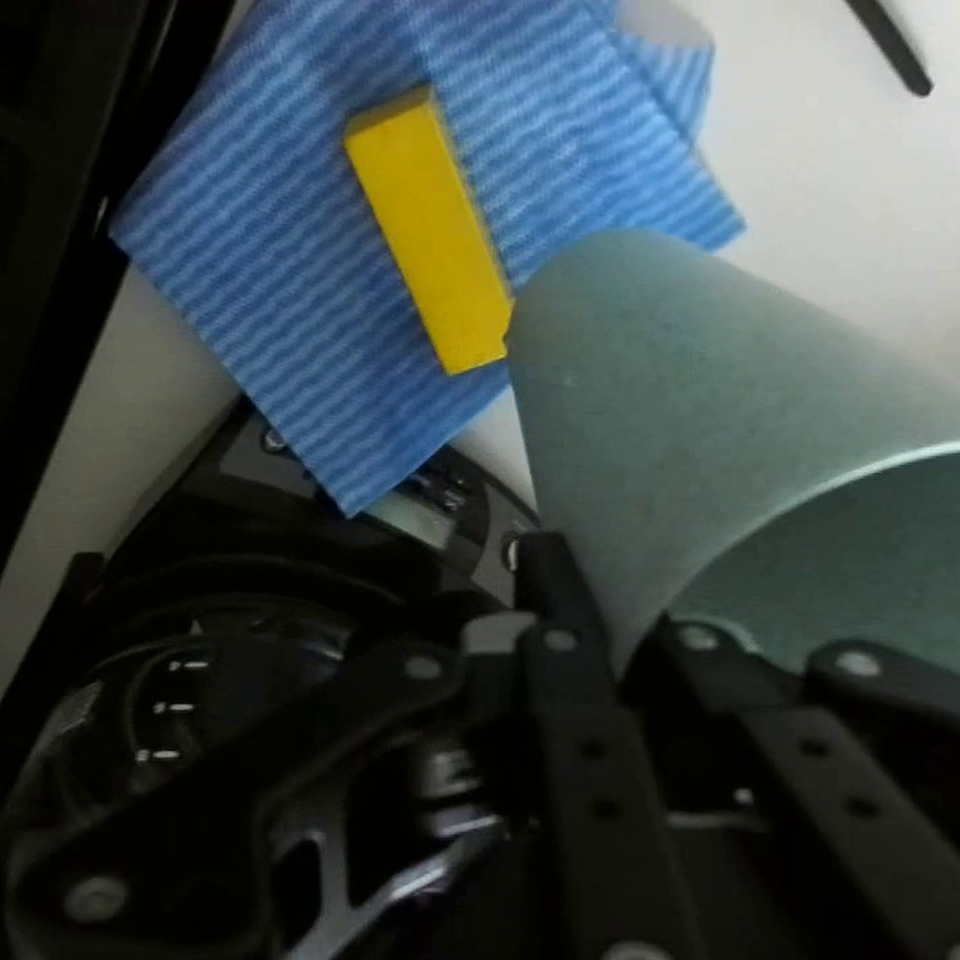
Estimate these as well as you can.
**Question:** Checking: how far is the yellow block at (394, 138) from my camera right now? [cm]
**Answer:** 27.7 centimeters

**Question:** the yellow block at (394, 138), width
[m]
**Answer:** 0.028 meters

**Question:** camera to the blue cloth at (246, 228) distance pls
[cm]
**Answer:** 31.9 centimeters

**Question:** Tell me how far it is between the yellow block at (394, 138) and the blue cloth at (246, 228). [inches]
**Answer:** 2.6 inches

